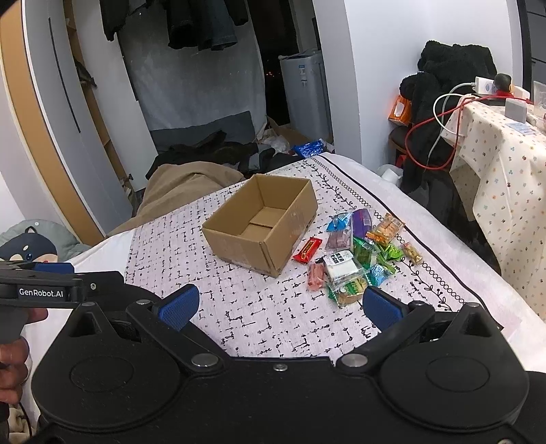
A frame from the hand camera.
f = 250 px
From where the camera stands, is the white packet at pixel (x=340, y=263) or the red bar at pixel (x=307, y=249) closer? Reply in plain English.
The white packet is the nearer one.

Distance of the spot at pixel (x=366, y=82) from camera < 60 centimetres?
No

How much further from the camera does the spot at pixel (x=295, y=90) appear to be than the spot at pixel (x=431, y=116)? Reply in plain English.
84.4 centimetres behind.

depth of the spot at pixel (x=412, y=377)
Reply in plain English.
Somewhere near 4.5 centimetres.

In terms of distance from the camera, by what margin does the spot at pixel (x=213, y=125) exceed the spot at pixel (x=205, y=304)? Reply in plain English.
Around 154.9 centimetres deeper.

